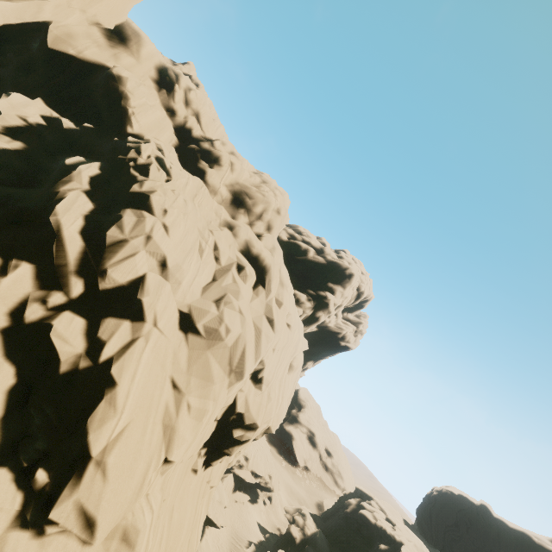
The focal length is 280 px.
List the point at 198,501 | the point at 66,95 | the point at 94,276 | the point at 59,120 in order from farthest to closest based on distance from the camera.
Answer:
1. the point at 66,95
2. the point at 59,120
3. the point at 198,501
4. the point at 94,276

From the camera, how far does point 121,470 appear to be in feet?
30.3

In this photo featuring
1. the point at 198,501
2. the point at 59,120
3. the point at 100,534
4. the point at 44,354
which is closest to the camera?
the point at 100,534

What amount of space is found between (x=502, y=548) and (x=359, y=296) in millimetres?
49002

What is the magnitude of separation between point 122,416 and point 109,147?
16.7 m

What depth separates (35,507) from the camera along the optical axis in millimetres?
7902

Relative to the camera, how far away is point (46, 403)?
31.7ft

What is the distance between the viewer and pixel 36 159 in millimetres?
14898

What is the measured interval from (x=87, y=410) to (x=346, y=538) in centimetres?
5572

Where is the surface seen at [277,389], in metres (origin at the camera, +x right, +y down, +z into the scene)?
(0.09, 8.31, 20.22)

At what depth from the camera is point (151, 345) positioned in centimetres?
1239

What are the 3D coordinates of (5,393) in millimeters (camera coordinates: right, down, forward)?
(-8993, 3916, 9180)

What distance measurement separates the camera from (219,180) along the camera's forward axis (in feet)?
82.8

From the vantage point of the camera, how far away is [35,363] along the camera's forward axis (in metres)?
10.2

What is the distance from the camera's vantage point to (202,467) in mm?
16344

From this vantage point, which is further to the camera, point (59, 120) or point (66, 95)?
point (66, 95)

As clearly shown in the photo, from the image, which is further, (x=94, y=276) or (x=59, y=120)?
(x=59, y=120)

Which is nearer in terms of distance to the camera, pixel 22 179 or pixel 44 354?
pixel 44 354

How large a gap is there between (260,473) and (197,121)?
62651 millimetres

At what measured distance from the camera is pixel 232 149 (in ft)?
97.0

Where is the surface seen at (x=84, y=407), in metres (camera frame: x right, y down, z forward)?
(-6.89, 4.72, 9.91)

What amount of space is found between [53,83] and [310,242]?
31.4 meters

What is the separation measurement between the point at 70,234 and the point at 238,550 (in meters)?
52.0
